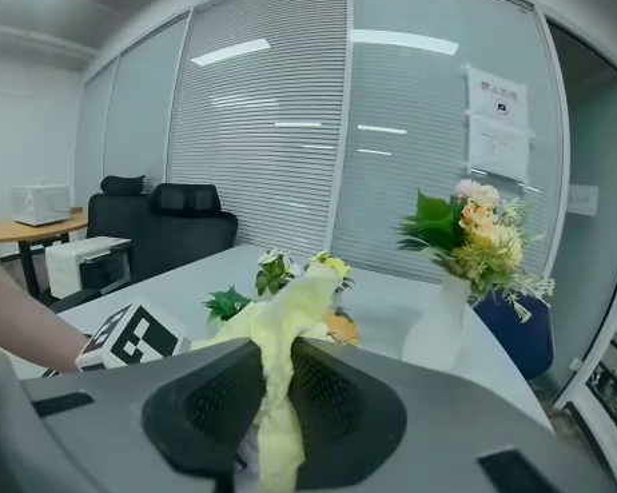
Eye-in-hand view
point column 187, row 86 or point column 345, row 83 farther away	point column 187, row 86
estimated depth of point column 329, row 99	80.6 cm
viewer distance to point column 428, row 144	75.8 cm
more distant: point column 231, row 274 or point column 285, row 405	point column 231, row 274
